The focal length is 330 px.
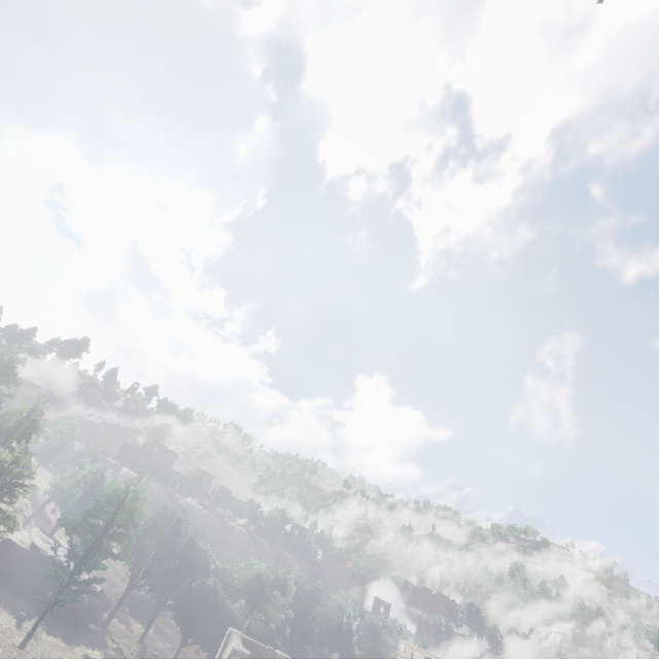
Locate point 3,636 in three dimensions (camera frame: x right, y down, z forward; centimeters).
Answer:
(-2116, 1995, 2139)

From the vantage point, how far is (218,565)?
41000 mm

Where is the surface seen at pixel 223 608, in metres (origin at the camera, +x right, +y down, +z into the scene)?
(-11.55, 30.48, 36.06)

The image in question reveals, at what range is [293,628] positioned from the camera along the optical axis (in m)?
46.3

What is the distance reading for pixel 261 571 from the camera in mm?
41312

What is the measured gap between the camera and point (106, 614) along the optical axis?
1517 inches

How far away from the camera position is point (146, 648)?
3666 cm

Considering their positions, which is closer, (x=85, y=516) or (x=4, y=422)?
(x=85, y=516)

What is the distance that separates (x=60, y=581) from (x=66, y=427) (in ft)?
176

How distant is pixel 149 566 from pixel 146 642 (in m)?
8.38

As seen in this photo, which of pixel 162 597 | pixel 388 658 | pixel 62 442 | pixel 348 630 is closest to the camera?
pixel 162 597

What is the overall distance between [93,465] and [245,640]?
3155cm

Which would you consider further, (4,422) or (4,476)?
(4,422)

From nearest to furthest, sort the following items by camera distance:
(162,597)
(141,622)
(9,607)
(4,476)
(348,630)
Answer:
(4,476) < (9,607) < (162,597) < (141,622) < (348,630)

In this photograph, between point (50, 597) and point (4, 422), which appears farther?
point (4, 422)

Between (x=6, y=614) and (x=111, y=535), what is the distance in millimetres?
8199

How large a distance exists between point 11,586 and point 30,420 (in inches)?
530

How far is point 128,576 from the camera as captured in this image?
5619 cm

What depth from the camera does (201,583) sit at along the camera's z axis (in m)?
36.8

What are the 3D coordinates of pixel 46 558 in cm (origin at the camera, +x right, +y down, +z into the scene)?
(-2489, 2017, 2902)

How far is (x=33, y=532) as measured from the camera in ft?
102

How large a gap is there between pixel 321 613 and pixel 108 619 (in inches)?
1260

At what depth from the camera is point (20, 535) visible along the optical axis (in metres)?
29.0
